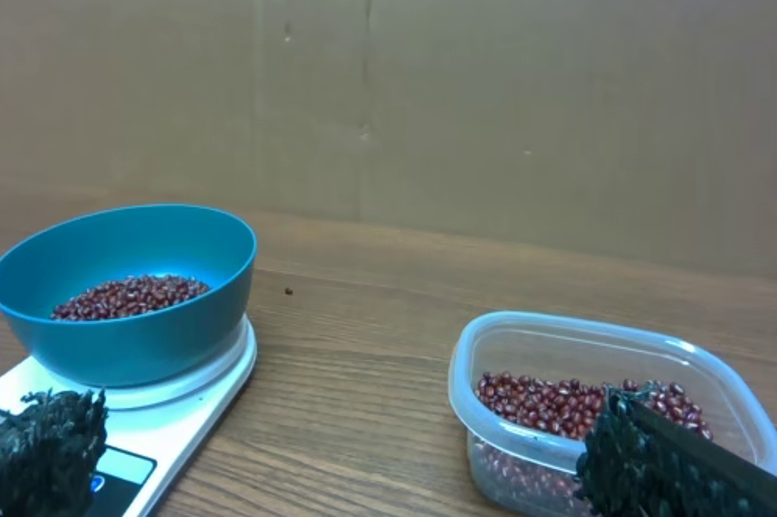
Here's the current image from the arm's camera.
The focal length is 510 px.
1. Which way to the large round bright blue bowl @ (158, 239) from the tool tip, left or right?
left
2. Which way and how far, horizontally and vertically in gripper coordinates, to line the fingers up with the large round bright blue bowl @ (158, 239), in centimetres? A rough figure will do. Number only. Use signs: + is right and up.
(-16, -10)
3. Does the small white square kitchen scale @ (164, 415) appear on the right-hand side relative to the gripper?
no
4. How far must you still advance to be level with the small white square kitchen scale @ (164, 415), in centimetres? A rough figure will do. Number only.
16
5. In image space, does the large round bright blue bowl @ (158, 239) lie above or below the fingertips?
above
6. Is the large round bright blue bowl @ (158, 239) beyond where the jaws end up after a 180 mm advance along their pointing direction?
yes
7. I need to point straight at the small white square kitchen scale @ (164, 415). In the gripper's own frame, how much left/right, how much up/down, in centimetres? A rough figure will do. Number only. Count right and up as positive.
(-12, -16)
